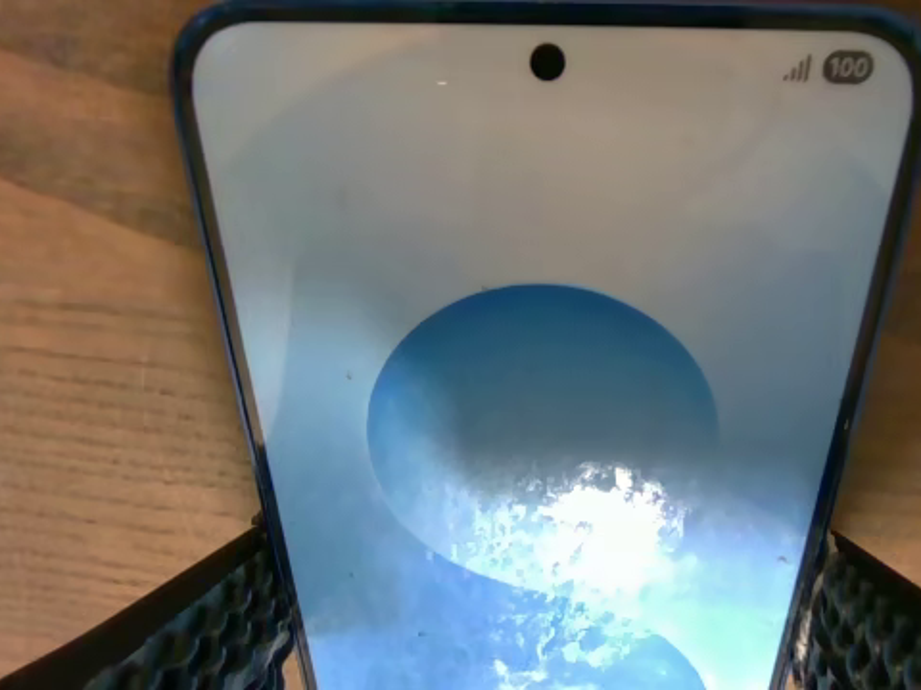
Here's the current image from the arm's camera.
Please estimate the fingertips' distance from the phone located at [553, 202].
Distance is 5.8 cm.
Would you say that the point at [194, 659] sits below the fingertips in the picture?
Yes.
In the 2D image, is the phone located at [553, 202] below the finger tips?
No.
